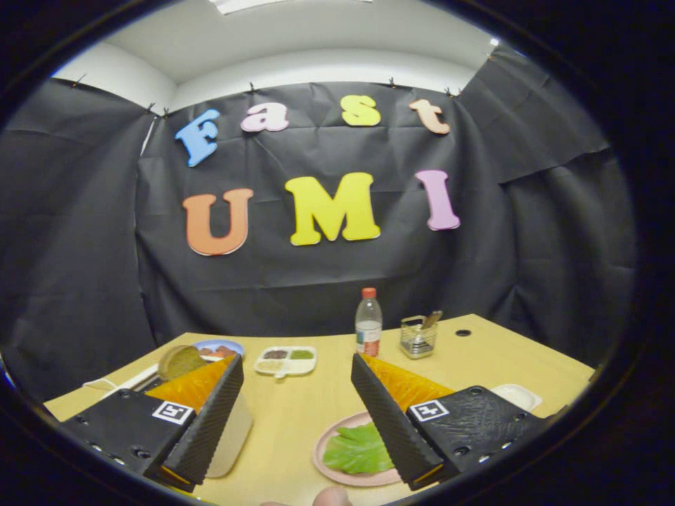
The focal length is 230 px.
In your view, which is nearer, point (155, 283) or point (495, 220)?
point (155, 283)

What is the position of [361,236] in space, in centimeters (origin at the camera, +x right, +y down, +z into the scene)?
(9.8, -7.6, 90.6)

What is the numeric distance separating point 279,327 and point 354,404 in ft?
1.860

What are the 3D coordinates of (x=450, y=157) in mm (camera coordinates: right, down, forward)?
(578, -535, 919)

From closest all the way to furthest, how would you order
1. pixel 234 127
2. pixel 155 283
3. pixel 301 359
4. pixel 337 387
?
pixel 337 387
pixel 301 359
pixel 155 283
pixel 234 127

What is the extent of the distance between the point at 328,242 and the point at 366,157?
0.478 metres

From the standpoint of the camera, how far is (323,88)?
2.974 ft

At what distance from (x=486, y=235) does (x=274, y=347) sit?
41.49 inches

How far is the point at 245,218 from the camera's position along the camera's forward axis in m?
0.855

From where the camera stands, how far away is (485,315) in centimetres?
90.6

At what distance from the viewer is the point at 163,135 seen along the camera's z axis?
774mm

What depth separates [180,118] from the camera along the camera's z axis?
0.808 meters

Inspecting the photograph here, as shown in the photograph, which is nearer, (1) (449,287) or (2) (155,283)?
(2) (155,283)

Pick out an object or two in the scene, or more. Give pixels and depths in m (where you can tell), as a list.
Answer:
- pink tray (325,439)
- leafy greens (357,450)
- white divided dish (287,360): 0.545 m
- wooden table (304,400): 0.358 m
- blue plate (220,348): 0.579 m
- plastic bottle (368,323): 0.501 m

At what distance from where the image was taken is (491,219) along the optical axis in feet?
2.972

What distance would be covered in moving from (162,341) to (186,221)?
2.115 ft

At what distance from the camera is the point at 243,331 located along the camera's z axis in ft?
2.657

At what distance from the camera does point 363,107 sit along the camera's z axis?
92.2cm
